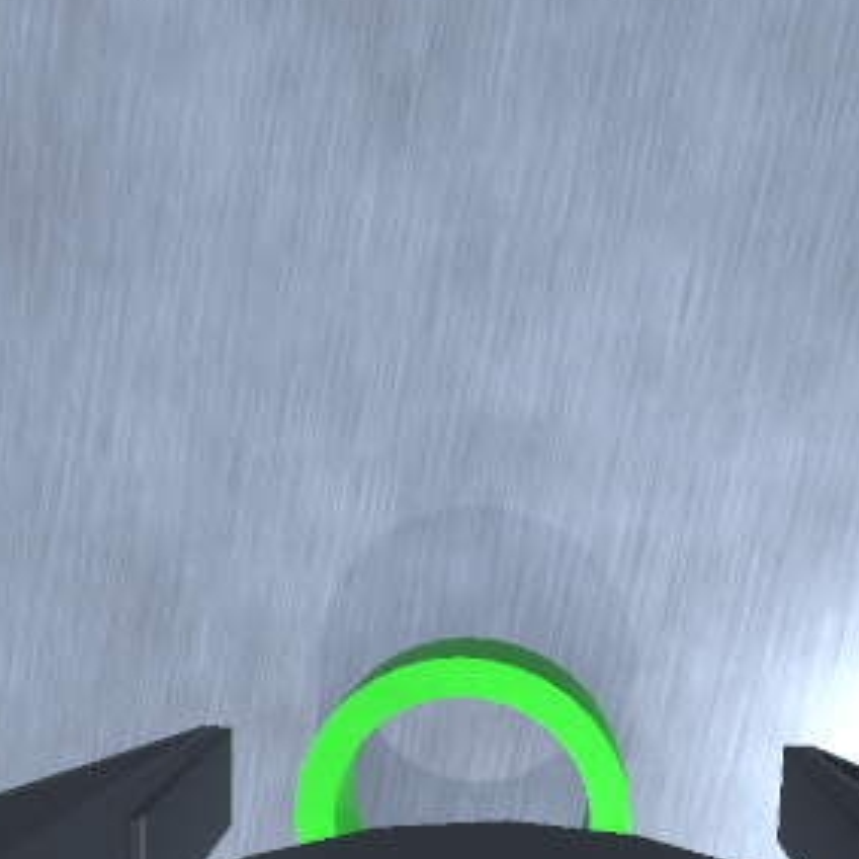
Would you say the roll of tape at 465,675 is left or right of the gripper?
left
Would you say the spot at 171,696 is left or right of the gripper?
left
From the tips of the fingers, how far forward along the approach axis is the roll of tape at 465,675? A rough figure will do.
10 centimeters
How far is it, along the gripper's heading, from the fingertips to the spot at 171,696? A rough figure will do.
13 centimeters
